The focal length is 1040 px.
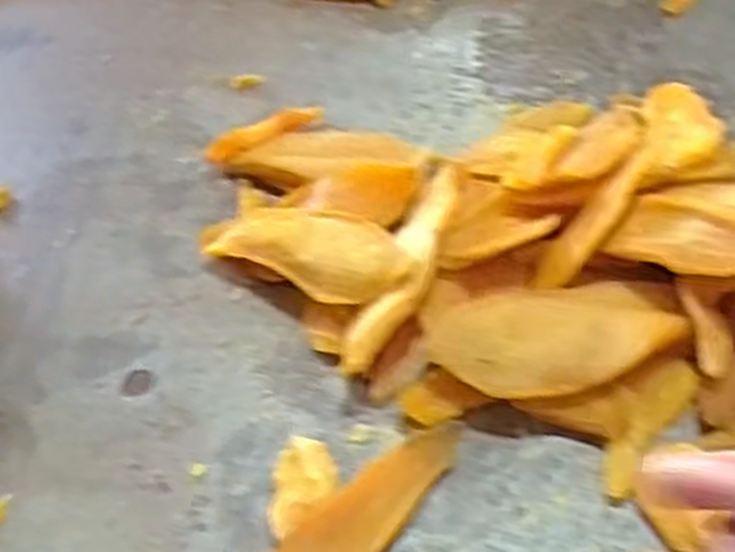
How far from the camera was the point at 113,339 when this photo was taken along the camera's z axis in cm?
50.6

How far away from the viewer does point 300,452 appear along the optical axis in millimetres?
448

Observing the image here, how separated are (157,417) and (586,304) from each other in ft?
0.659

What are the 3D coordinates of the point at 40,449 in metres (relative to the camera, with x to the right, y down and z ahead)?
(-0.145, 0.076, 0.458)

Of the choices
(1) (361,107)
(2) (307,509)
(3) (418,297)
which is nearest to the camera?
(2) (307,509)

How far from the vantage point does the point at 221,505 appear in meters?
0.437

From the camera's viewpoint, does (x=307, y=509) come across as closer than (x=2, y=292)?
Yes

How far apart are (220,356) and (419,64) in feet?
0.902

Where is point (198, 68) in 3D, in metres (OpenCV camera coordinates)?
(-0.112, -0.138, 0.680)

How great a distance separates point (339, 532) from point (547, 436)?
0.102 metres

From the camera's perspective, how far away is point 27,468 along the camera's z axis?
45.2 centimetres

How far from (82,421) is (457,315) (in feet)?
0.577

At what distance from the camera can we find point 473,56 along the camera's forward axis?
68.2 centimetres

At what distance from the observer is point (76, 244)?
0.561 metres

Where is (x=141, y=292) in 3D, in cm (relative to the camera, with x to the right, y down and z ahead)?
(-11.6, 0.8, 52.9)

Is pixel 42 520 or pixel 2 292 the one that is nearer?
pixel 42 520

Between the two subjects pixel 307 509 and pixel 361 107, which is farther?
pixel 361 107

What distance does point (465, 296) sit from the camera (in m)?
0.487

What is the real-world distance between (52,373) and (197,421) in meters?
0.079

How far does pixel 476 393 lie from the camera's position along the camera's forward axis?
0.460 meters

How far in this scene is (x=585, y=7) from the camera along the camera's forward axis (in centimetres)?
71.5

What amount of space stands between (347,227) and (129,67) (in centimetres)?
26.3

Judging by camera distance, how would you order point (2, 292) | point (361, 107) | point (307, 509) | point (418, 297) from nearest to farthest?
point (307, 509)
point (418, 297)
point (2, 292)
point (361, 107)
